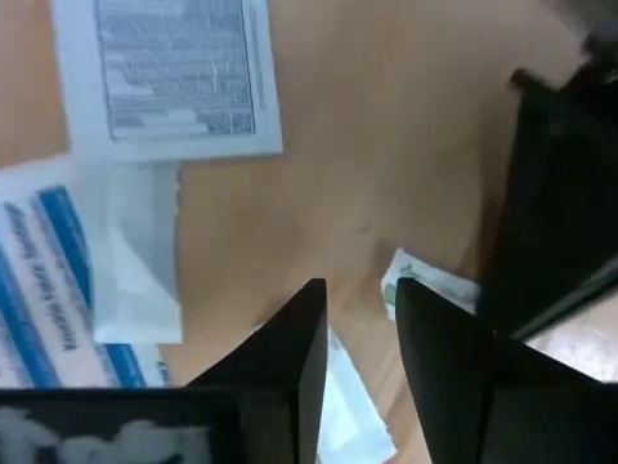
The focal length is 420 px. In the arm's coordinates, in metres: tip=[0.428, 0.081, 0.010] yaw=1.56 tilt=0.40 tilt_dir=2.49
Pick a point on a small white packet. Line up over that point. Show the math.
Small white packet: pixel (125, 193)
Going straight down, the gripper lands at: (352, 290)
Offset right in the image: about -0.061 m
Offset up in the image: about 0.027 m
Image right, in the arm's axes = (cos(yaw), sin(yaw)) = (cos(1.56), sin(1.56)) = (0.011, 1.000)
Image up, in the arm's axes = (-sin(yaw), cos(yaw)) = (-1.000, 0.011)
Move = offset right * image right + offset up * image up = -0.061 * (0.011, 1.000) + 0.027 * (-1.000, 0.011) = (-0.028, -0.061) m
Target = tip + move = (0.428, 0.081) + (-0.028, -0.061) = (0.400, 0.020) m
Distance to move = sqrt((-0.028)^2 + (-0.061)^2) = 0.067 m
Lined up already (within 0.02 m)? 0.067 >= 0.02, so no
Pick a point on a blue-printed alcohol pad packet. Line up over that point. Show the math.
Blue-printed alcohol pad packet: pixel (5, 263)
Going straight down, the gripper lands at: (352, 290)
Offset right in the image: about -0.088 m
Offset up in the image: about 0.011 m
Image right, in the arm's axes = (cos(yaw), sin(yaw)) = (cos(1.56), sin(1.56)) = (0.011, 1.000)
Image up, in the arm's axes = (-sin(yaw), cos(yaw)) = (-1.000, 0.011)
Move = offset right * image right + offset up * image up = -0.088 * (0.011, 1.000) + 0.011 * (-1.000, 0.011) = (-0.012, -0.088) m
Target = tip + move = (0.428, 0.081) + (-0.012, -0.088) = (0.416, -0.007) m
Distance to move = sqrt((-0.012)^2 + (-0.088)^2) = 0.089 m
Lined up already (within 0.02 m)? 0.089 >= 0.02, so no
